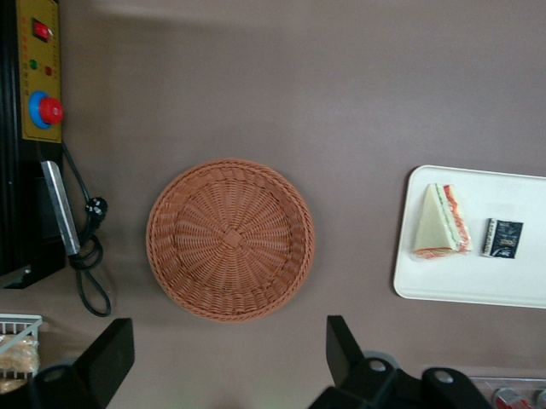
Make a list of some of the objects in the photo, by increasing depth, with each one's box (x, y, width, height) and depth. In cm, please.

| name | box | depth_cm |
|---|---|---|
| black yellow control box | [0, 0, 65, 288] | 49.1 |
| sandwich wedge | [413, 183, 58, 76] | 58.3 |
| plastic wrapped bread | [0, 334, 39, 39] | 59.5 |
| round wicker basket | [147, 158, 167, 164] | 61.4 |
| white wire basket | [0, 314, 43, 65] | 61.6 |
| small black packet | [483, 218, 40, 41] | 63.3 |
| white rectangular tray | [394, 165, 152, 143] | 66.6 |

